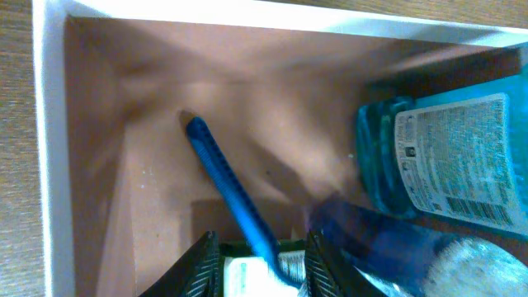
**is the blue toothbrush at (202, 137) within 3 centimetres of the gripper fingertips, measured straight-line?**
No

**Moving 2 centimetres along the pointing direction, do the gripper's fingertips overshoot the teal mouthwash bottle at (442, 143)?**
No

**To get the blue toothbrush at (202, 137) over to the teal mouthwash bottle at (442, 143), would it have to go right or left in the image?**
right

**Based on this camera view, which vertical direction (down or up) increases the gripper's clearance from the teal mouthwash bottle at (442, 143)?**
down

